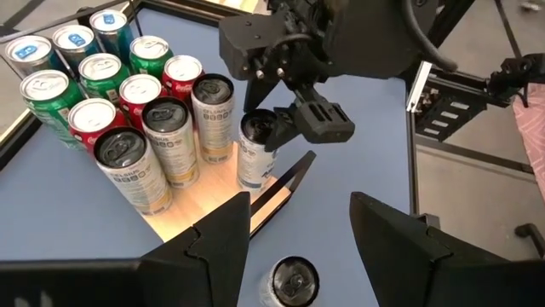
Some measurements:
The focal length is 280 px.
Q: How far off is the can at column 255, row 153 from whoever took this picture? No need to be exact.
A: 0.35 meters
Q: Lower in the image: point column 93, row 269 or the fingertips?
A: point column 93, row 269
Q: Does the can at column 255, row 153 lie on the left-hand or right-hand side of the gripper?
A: left
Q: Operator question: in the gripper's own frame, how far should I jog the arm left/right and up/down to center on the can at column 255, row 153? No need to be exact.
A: left 0.04 meters, down 0.06 meters
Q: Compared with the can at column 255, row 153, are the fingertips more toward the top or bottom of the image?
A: bottom
